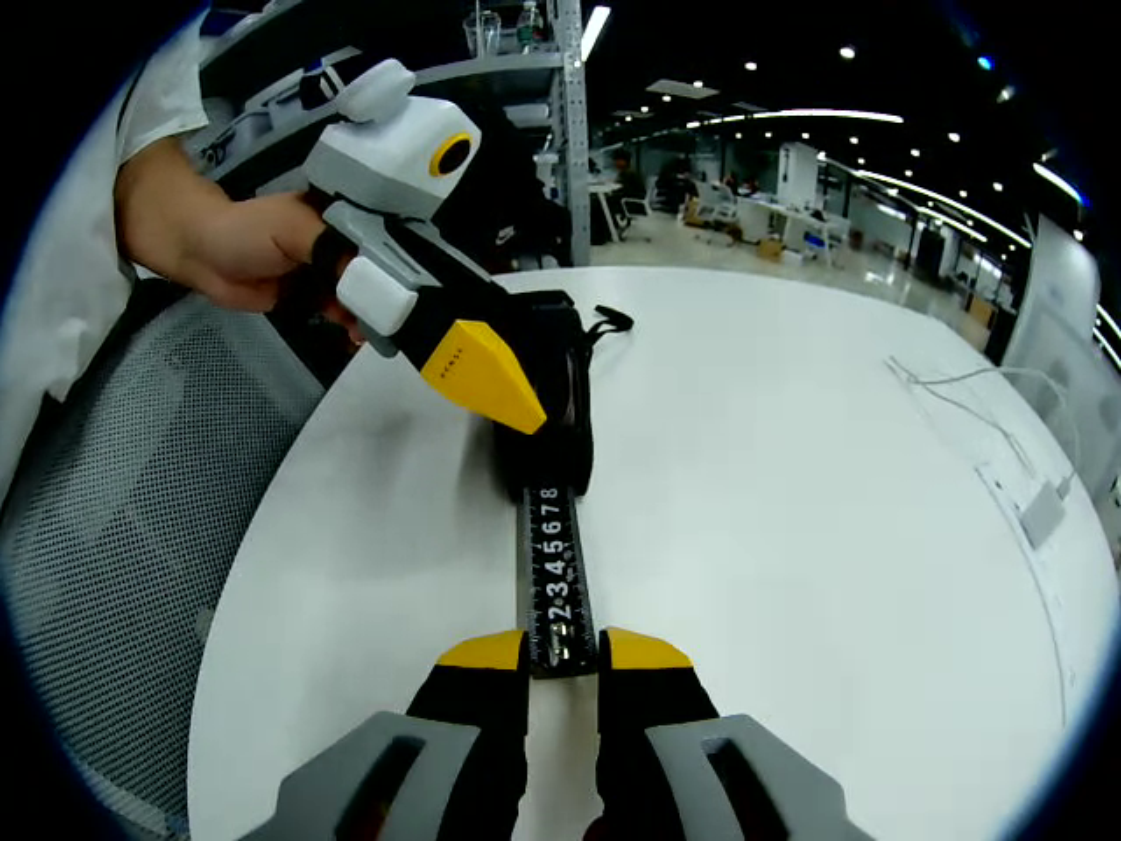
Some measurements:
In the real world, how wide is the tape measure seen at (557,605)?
around 22 mm
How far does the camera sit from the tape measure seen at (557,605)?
around 120 mm
